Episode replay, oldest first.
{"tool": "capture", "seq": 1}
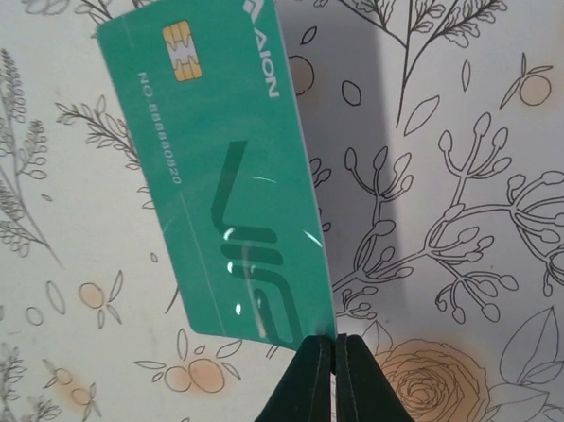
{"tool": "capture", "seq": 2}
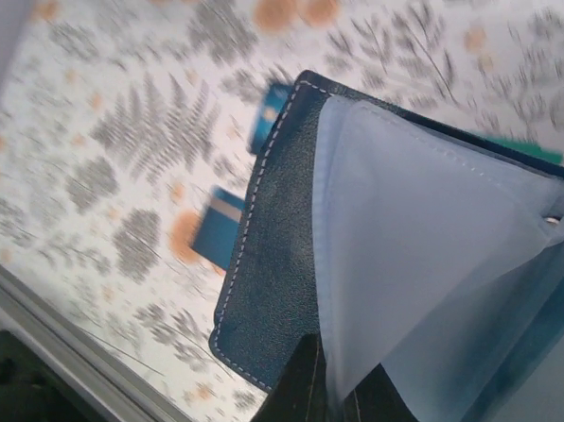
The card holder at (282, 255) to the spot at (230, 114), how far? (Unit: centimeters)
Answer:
23.2 cm
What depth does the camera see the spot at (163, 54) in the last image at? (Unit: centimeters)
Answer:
38.5 cm
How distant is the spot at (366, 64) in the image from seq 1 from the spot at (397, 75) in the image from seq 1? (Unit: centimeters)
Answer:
0.8 cm
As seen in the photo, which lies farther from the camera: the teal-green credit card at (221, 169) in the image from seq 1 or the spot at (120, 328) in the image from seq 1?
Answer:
the spot at (120, 328) in the image from seq 1
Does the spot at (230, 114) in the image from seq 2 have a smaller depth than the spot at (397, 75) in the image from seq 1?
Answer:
nope
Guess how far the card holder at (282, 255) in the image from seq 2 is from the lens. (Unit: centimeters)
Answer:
12.3 cm
